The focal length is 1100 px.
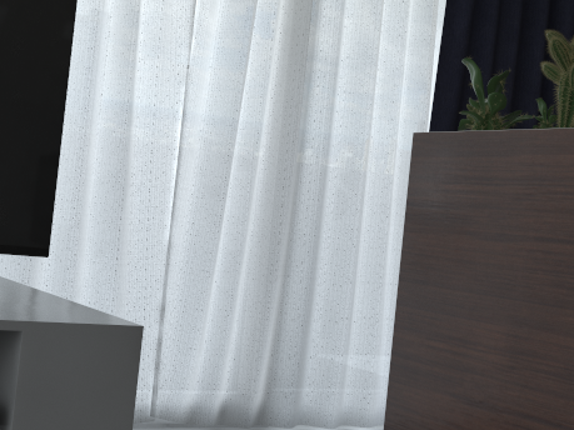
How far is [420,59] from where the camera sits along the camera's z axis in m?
3.85

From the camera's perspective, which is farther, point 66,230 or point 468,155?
point 66,230

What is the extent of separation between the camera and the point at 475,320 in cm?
268

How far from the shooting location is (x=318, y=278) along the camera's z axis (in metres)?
3.74

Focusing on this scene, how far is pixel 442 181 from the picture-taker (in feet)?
9.35

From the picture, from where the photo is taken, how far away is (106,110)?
3331 millimetres

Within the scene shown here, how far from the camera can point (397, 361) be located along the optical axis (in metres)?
2.95

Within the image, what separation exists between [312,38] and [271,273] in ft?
2.55

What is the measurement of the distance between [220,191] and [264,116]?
0.31 metres

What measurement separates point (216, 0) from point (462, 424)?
158 cm

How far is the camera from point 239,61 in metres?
3.47

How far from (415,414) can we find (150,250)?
1013 millimetres

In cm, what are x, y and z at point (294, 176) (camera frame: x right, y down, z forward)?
(3, -13, 361)

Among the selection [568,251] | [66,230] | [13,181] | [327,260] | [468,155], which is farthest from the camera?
[327,260]

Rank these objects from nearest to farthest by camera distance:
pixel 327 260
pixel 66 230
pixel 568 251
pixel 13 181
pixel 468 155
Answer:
pixel 13 181 → pixel 568 251 → pixel 468 155 → pixel 66 230 → pixel 327 260

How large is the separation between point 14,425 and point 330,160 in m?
2.22

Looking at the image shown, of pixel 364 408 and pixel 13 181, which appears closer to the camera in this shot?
pixel 13 181

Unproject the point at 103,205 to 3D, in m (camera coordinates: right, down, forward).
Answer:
(-0.55, -0.03, 3.32)

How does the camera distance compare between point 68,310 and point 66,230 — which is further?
point 66,230

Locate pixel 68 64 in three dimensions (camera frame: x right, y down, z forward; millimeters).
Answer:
(-371, -256, 1881)

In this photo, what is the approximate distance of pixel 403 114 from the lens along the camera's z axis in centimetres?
388

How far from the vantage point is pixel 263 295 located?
3.59 meters

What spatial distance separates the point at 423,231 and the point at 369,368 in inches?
40.6
